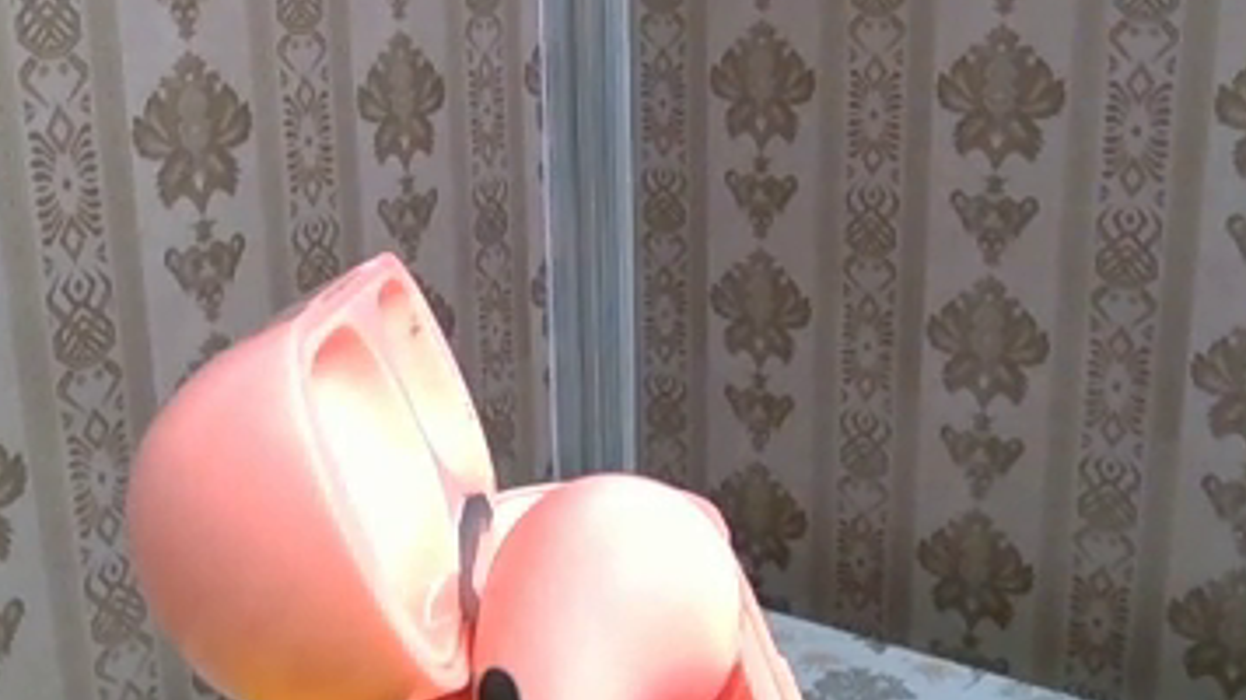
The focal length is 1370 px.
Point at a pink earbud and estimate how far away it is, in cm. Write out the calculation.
Position in the image: (607, 635)
Opposite edges: (477, 621), (740, 621)
Size in the image = 740 − 477 = 263 px
Actual size ≈ 1.5 cm
Depth = focal length × actual size / size in the image = 1370 × 1.5 / 263 = 7.8 cm
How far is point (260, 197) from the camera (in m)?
0.673
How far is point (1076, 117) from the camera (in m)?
0.693
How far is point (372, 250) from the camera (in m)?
0.742
